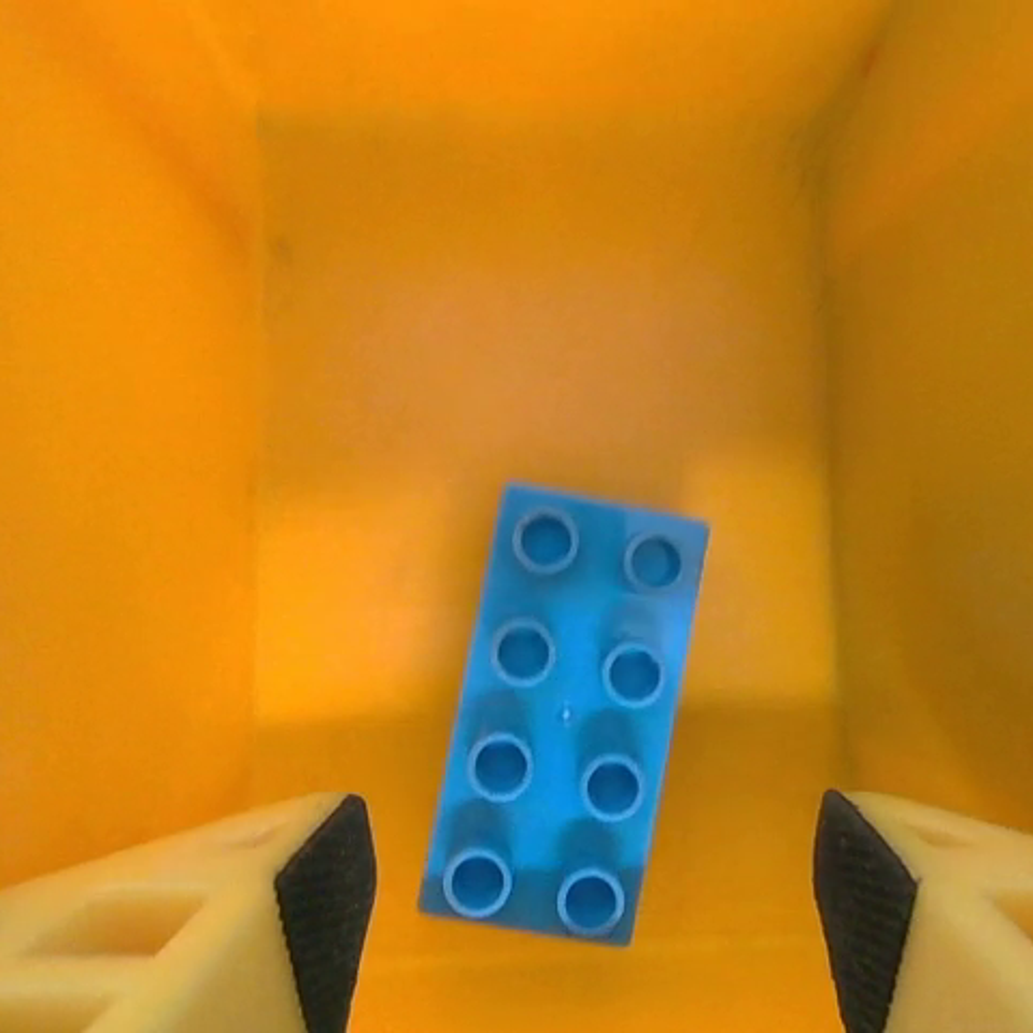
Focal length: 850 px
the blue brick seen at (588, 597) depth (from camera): 123 mm
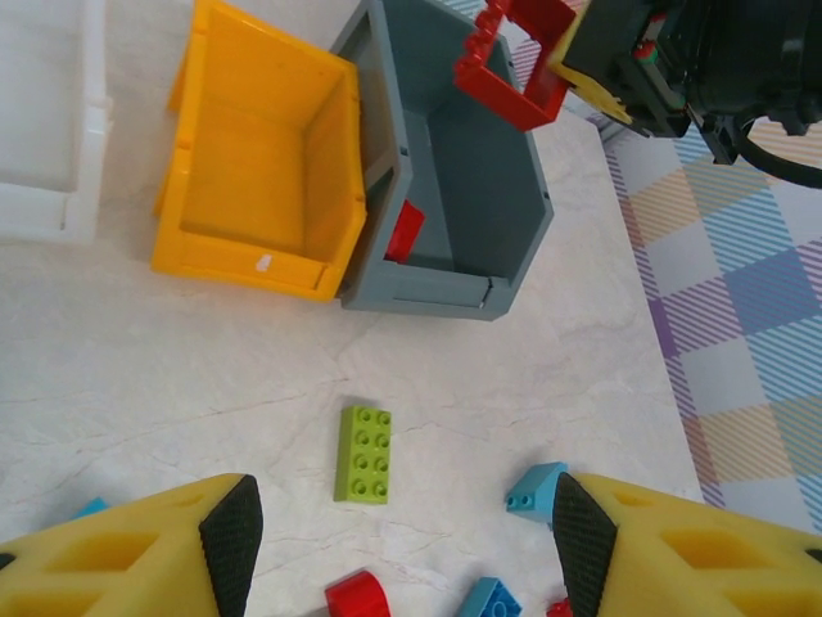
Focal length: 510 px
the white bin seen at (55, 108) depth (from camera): 320 mm
